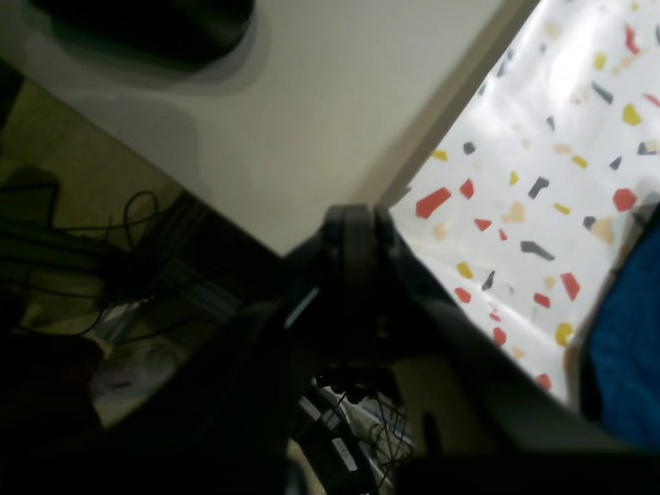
How far away from the viewer does the spot at column 35, row 168 sit? (in inches) Leave out the unit.
Answer:
37.1
Please tell me the depth of the spot at column 265, row 112 as seen from the camera. (in inches) Leave out the unit.
Answer:
7.8
What's the depth of the spot at column 430, row 78 in this frame? (in inches) Leave out the unit.
Answer:
8.0
Find which of the spot at column 249, row 89 and the spot at column 188, row 335 lies farther from the camera.
Answer:
spot at column 188, row 335
Checking: how far is the spot at column 430, row 78 from the spot at column 249, row 89? (in inches) Leave out the unit.
Answer:
3.8
